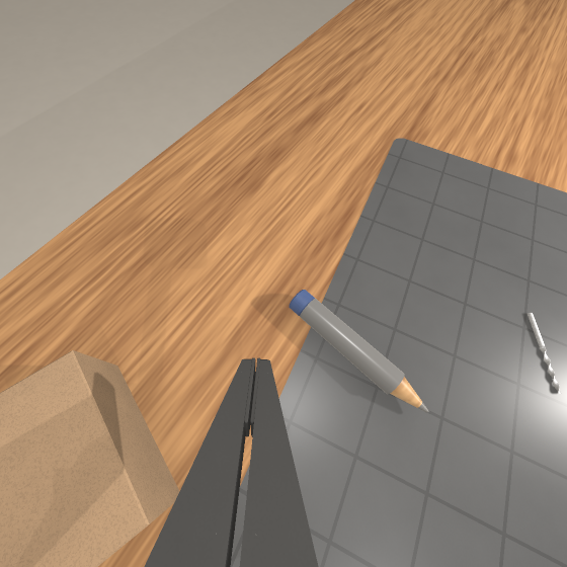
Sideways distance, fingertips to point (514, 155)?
Maybe 26.0 centimetres right.
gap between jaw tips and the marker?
Approximately 8.4 centimetres.
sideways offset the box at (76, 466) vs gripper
About 8.2 centimetres left, I think.
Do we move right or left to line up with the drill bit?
I'm going with right.
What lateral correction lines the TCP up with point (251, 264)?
Roughly 1.6 centimetres left for point (251, 264).
